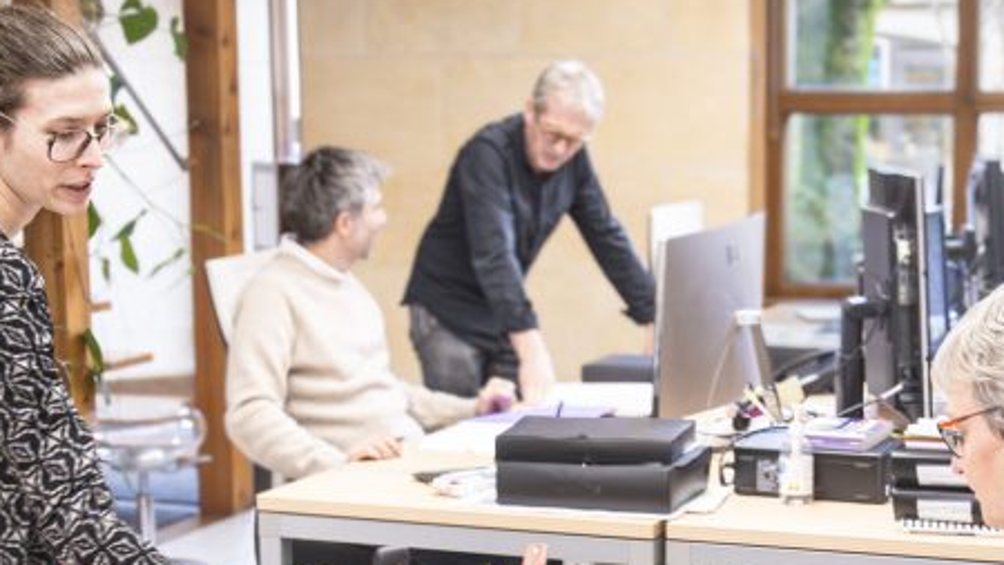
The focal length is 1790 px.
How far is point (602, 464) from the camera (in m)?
3.25
